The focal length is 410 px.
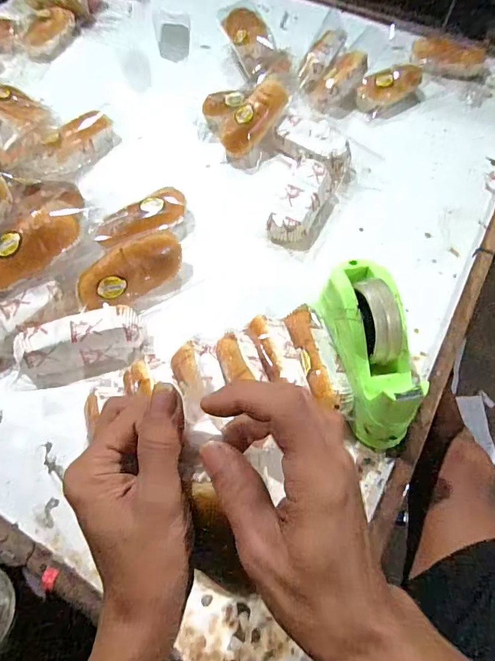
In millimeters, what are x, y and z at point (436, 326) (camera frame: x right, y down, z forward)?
(254, -5, 548)

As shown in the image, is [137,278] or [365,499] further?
[137,278]

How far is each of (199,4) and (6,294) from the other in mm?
868

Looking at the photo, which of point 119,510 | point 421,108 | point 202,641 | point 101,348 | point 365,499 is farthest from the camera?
point 421,108

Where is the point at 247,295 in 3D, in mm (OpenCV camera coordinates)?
(0, -50, 581)

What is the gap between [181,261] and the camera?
0.590 m

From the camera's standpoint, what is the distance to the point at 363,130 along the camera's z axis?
2.483 ft

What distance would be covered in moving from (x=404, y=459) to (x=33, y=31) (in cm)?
104.4

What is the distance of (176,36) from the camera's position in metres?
0.884

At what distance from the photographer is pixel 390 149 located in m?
0.740

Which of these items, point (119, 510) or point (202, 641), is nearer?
point (119, 510)

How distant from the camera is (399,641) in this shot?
0.182 metres

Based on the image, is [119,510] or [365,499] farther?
[365,499]

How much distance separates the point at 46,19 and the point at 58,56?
7.8 cm

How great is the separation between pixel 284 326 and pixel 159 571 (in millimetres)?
320

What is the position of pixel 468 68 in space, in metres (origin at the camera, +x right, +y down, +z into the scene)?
(0.447, -0.530, 0.822)

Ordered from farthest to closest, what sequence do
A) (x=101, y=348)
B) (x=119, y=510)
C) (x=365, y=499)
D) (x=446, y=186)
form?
(x=446, y=186) > (x=101, y=348) > (x=365, y=499) > (x=119, y=510)

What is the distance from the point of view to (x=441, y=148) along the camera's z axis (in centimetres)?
74.3

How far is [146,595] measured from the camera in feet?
0.656

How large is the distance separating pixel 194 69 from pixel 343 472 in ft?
2.929

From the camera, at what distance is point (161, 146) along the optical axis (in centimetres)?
70.4

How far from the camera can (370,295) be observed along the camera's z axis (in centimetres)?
42.9

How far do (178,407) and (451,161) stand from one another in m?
0.733
